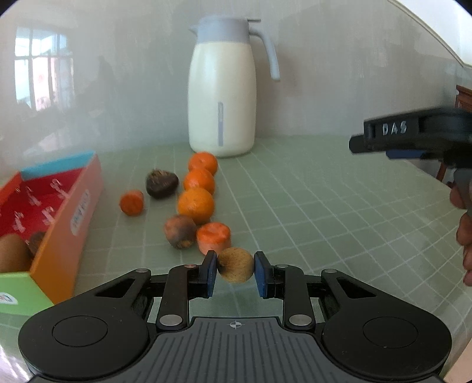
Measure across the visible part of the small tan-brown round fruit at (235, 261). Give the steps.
Real size ≈ 2.2 cm
Endpoints: (235, 282), (236, 247)
Apparent size = sqrt((236 - 235)^2 + (282 - 247)^2) = 35 px
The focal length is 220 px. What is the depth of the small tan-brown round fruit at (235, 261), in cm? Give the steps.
Depth = focal length * real size / apparent size = 220 * 2.2 / 35 = 13.8 cm
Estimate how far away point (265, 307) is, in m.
0.15
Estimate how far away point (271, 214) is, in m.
0.26
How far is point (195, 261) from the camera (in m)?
0.19
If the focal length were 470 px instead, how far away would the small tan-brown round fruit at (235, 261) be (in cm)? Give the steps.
Depth = focal length * real size / apparent size = 470 * 2.2 / 35 = 29.5 cm
